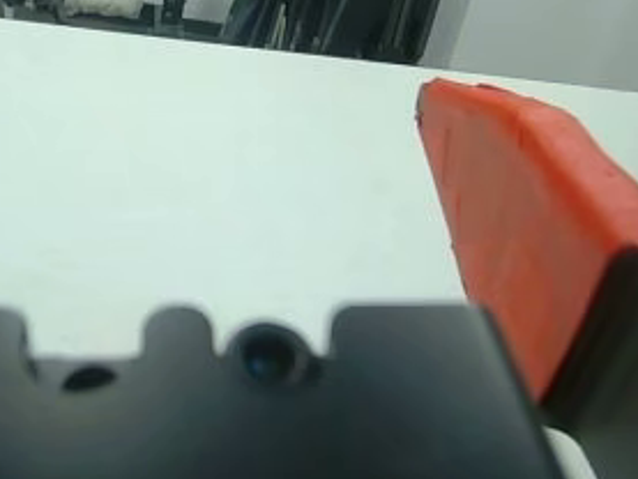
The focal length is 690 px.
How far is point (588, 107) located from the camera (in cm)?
78.2

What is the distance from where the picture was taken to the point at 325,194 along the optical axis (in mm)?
409

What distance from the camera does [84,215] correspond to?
315 mm

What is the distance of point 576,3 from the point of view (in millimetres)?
3318

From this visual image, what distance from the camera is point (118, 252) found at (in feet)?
0.97

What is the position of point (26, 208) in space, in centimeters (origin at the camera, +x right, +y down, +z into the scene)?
(-13.5, -1.3, 30.6)

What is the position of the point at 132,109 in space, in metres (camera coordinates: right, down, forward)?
(-0.127, -0.089, 0.458)

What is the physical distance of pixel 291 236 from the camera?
0.35 metres

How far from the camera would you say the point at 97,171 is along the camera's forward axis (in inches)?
14.16

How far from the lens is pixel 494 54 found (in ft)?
11.10

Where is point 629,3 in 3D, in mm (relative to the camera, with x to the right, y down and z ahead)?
(1386, -1077, 3362)

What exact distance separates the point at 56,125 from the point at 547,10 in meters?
3.29

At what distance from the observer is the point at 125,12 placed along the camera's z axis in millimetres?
3362
